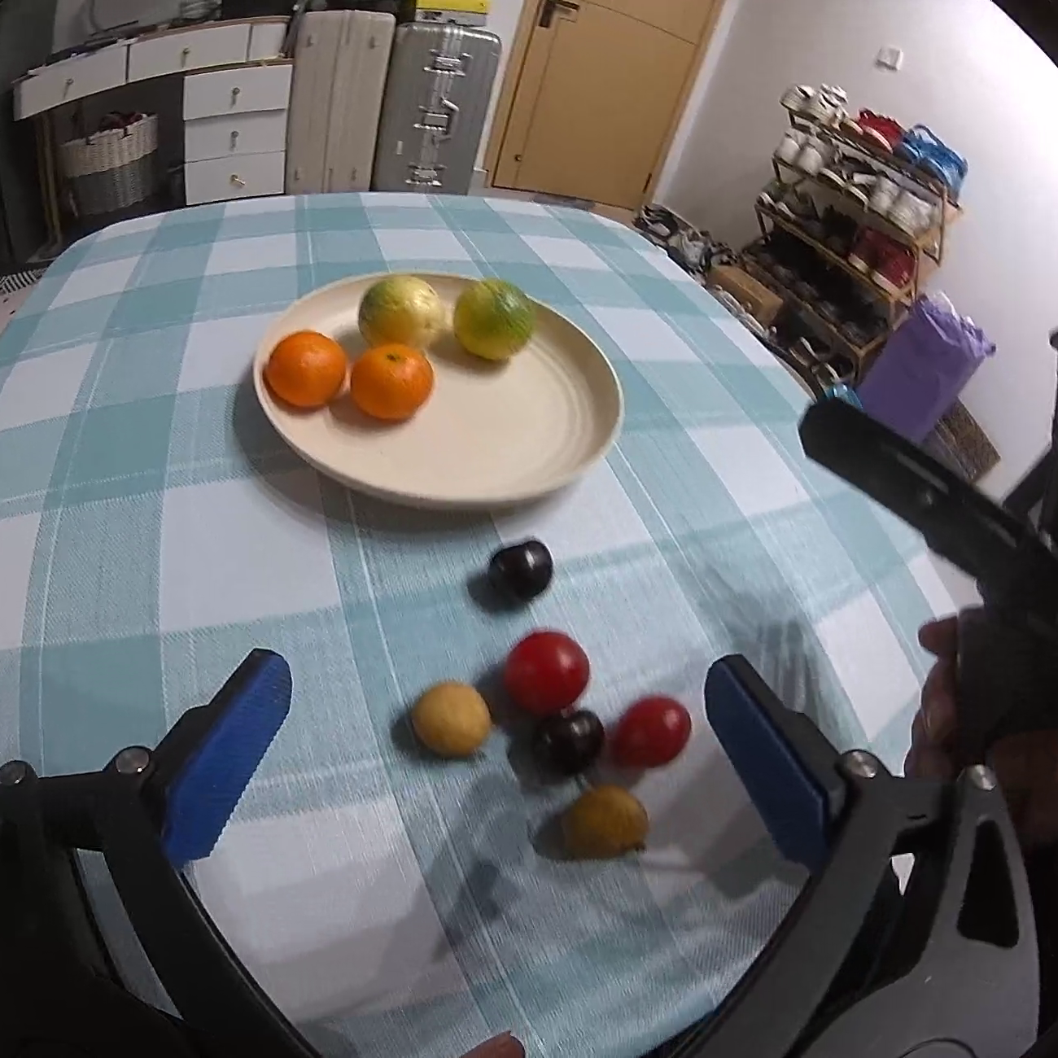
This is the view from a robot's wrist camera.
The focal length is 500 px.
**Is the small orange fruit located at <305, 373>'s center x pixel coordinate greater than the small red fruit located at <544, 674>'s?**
no

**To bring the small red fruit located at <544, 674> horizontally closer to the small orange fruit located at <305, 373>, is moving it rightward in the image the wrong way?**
yes

